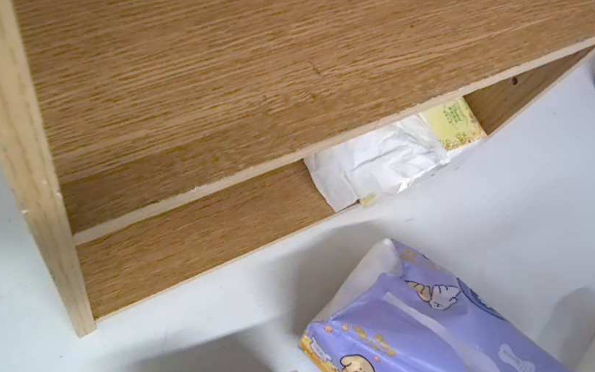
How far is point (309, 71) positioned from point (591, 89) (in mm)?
440

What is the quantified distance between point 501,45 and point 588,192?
0.925ft

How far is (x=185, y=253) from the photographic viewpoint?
1.058ft

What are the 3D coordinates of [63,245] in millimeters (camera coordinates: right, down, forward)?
(-81, 19, 159)

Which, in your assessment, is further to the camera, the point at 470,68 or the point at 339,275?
the point at 339,275

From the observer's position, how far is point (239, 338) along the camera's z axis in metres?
0.333

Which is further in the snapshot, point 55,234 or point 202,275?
point 202,275

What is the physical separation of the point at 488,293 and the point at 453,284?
100 millimetres

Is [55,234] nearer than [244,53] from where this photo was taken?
Yes

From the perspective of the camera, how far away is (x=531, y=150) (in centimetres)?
48.7

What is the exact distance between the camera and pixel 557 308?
1.398 feet

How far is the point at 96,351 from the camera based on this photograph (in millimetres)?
301

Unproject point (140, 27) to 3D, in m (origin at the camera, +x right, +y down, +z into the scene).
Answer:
(-0.068, -0.064, 0.200)

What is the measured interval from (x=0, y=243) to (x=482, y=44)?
31.1cm

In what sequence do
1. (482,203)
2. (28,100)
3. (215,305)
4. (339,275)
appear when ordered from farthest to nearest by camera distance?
1. (482,203)
2. (339,275)
3. (215,305)
4. (28,100)

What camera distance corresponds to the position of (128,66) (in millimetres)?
192

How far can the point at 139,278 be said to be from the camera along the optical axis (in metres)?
0.306

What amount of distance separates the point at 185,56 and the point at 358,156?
0.515 ft

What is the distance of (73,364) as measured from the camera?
0.294 metres

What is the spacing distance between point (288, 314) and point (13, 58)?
0.965 feet

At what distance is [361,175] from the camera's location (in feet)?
1.096

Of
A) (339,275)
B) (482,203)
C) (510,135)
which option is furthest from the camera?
(510,135)

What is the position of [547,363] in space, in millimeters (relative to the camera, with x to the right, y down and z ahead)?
(139, 94, 310)
